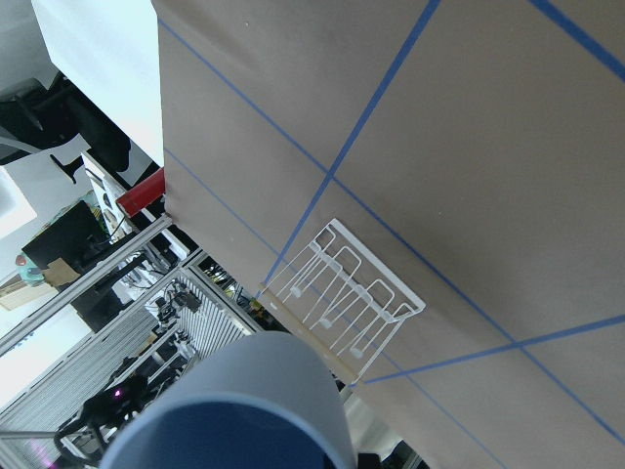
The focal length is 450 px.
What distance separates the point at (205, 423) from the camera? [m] 0.175 meters
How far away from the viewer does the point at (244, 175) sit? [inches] 38.7 inches
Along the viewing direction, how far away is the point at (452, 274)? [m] 0.724 meters
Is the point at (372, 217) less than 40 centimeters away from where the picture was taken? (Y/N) N
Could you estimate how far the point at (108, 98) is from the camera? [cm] 143.2 centimeters
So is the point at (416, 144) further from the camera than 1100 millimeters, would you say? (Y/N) N
